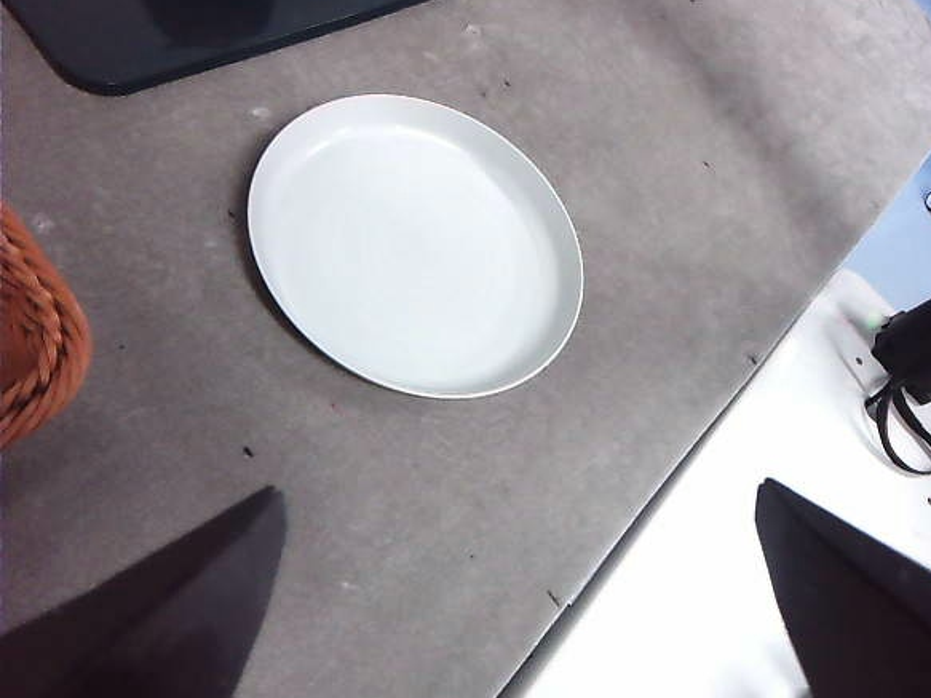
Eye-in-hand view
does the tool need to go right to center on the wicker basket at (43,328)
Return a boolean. false
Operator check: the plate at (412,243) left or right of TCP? left
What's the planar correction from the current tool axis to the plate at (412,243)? 6.3 cm left, 2.6 cm down
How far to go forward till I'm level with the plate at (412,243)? 29.0 cm
